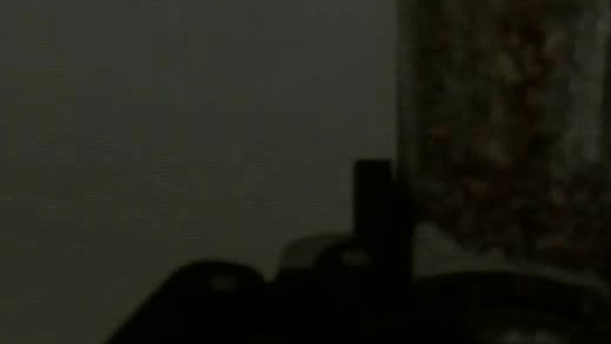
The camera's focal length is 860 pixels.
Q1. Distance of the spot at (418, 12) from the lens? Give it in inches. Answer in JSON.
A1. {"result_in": 5}

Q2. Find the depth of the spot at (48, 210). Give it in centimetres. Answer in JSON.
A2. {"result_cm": 42}

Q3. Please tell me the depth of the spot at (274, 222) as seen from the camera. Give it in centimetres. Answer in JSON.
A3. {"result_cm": 44}

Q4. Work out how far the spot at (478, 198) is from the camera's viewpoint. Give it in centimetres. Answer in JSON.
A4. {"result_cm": 14}

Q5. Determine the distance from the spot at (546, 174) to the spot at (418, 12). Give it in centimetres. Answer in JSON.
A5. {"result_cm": 3}

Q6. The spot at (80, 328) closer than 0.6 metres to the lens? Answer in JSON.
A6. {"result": true}

